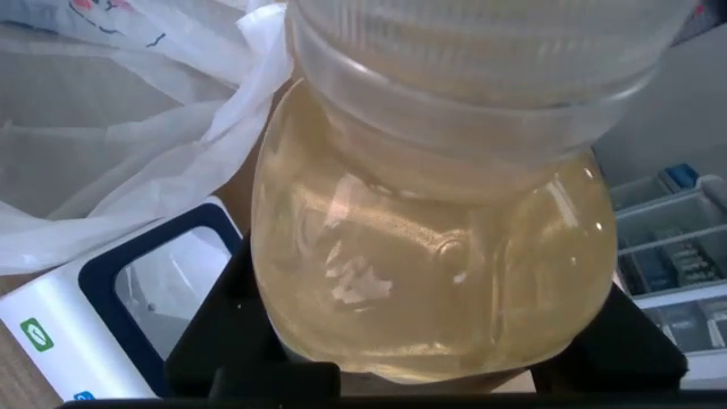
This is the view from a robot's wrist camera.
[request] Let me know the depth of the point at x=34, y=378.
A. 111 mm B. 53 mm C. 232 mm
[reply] C.
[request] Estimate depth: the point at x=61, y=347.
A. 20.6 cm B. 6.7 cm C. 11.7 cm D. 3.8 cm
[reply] A.
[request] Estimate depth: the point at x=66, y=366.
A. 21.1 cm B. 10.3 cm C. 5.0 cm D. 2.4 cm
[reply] A.
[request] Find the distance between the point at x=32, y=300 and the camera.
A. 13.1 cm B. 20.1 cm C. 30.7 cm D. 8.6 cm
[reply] B.
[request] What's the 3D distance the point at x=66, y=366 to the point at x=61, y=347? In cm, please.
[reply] 1.4 cm
